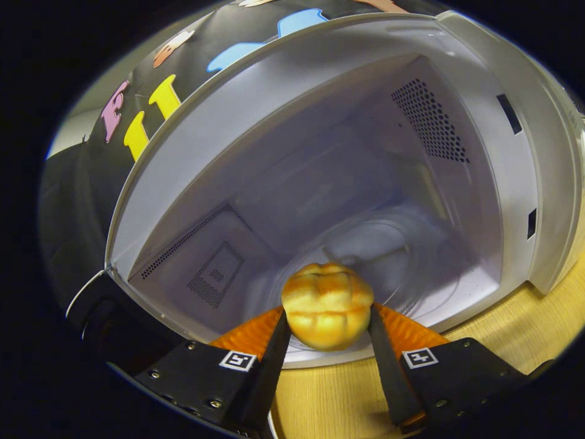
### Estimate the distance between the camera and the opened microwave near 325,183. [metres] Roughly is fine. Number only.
0.33

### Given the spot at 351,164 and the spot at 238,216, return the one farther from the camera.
spot at 238,216

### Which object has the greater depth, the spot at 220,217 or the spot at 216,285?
spot at 220,217

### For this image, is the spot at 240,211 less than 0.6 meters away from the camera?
Yep.

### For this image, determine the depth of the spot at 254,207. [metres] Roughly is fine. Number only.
0.37

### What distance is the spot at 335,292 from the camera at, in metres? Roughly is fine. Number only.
0.11

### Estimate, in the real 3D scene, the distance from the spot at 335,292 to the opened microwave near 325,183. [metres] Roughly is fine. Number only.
0.25

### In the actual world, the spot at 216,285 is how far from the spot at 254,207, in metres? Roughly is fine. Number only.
0.18

